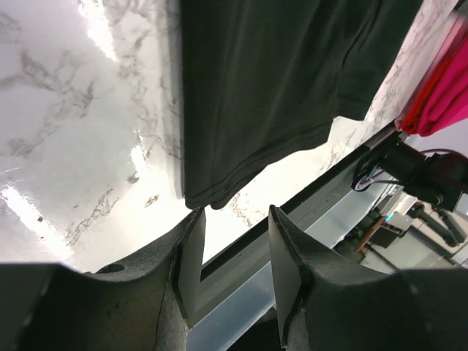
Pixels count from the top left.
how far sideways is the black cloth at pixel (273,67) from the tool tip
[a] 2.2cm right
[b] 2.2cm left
[a]

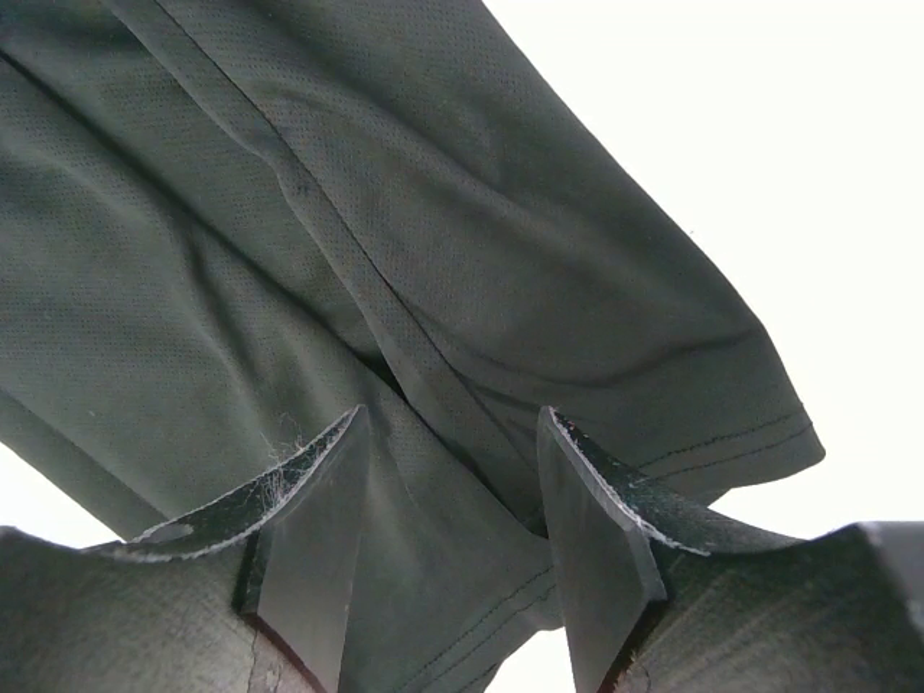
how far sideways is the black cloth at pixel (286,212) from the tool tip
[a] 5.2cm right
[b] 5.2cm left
[b]

